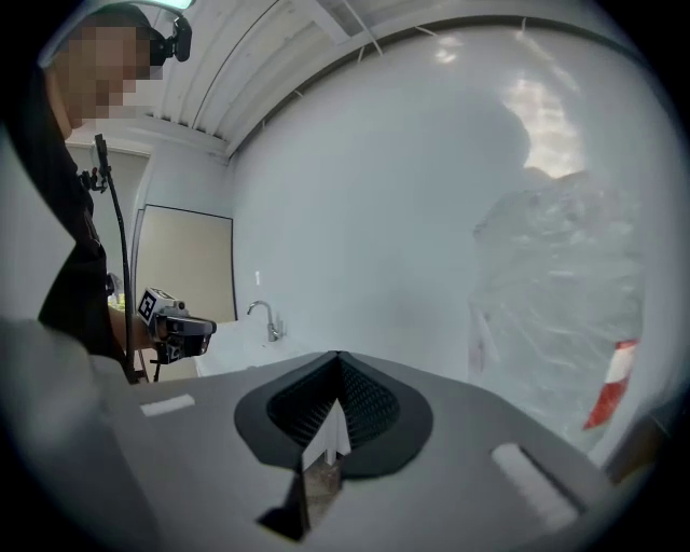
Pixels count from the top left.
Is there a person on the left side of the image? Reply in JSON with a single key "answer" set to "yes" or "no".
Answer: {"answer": "yes"}
Between the faucet at x=271, y=328 and the spot at pixel x=415, y=360, which is at greater depth?
Answer: the faucet at x=271, y=328
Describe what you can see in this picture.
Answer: A fisheye view shows a grey gripper with a black textured part in the foreground, in a room with white walls. On the left, a person in dark clothing with a blurred face wears a head-mounted device and has a handheld device with black-and-white square markers near their hand. A curved metal tap stands in the background, and crumpled clear plastic with a red and white patch is on the right.
what depth is the spot at pixel x=406, y=360 at
Answer: about 526mm
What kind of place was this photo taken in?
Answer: It looks like an indoor room with plain white walls and a ribbed white ceiling.
What depth would a depth sensor at the camera report for the spot at pixel x=314, y=260?
Answer: about 806mm
how far the faucet at x=271, y=328 from the spot at pixel x=265, y=163
Answer: about 1334mm
